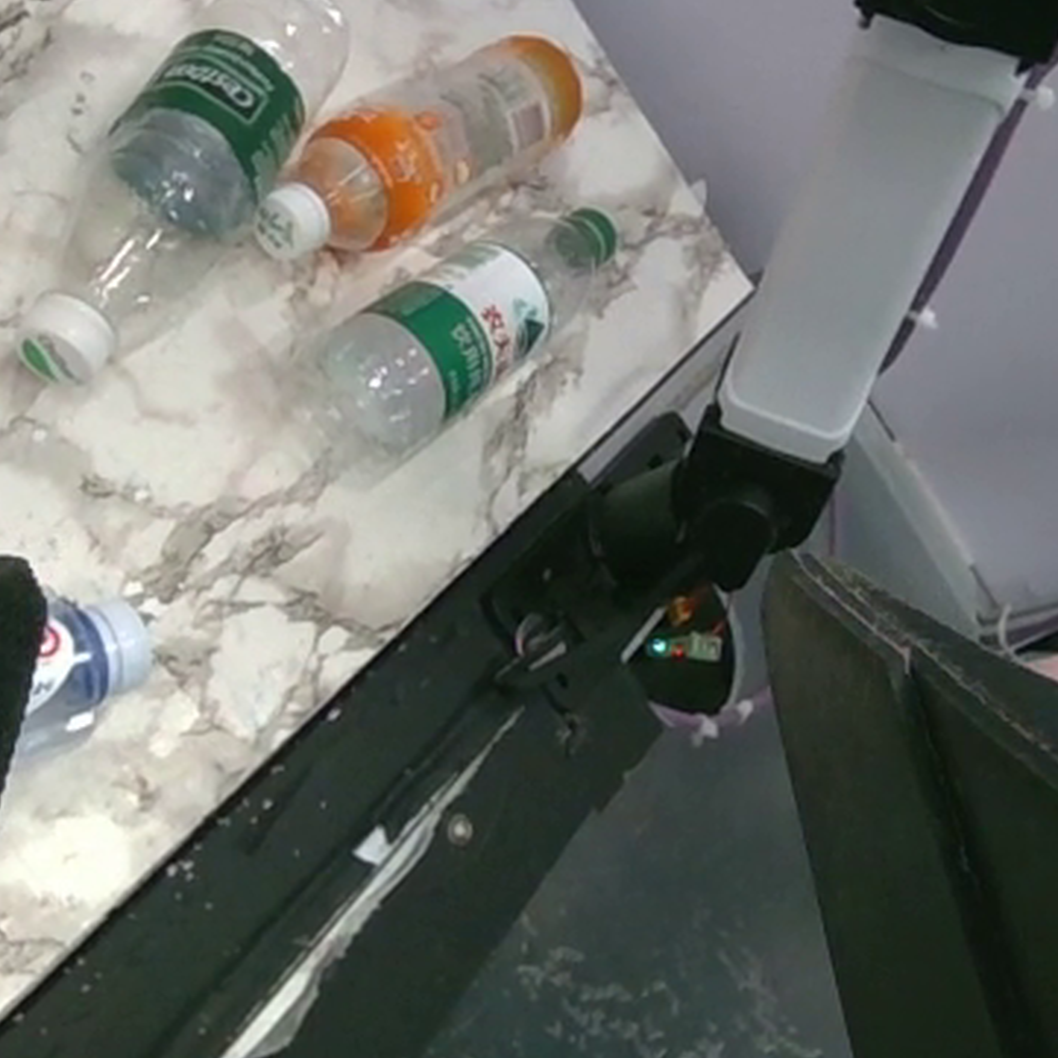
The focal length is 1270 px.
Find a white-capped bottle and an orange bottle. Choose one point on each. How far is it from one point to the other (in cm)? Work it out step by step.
White-capped bottle: pixel (186, 162), depth ≈ 48.9 cm
Orange bottle: pixel (461, 127), depth ≈ 59.7 cm
Offset in the image plane ≈ 11.3 cm
Depth offset = 59.7 - 48.9 = 10.8 cm
Straight-line distance = √(offset in the image plane² + depth offset²) = √(11.3² + 10.8²) = 15.6 cm
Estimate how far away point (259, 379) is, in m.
0.551
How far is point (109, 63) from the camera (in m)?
0.556
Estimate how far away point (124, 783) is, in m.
0.451
